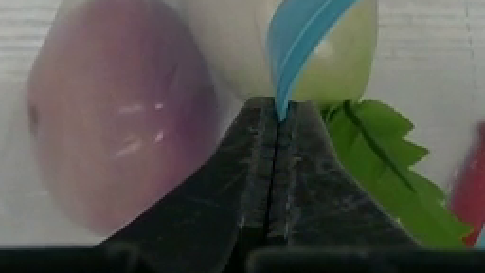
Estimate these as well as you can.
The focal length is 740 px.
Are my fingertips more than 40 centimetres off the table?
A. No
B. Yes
A. No
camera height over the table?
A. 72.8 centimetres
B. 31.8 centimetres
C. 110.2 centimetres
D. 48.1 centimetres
B. 31.8 centimetres
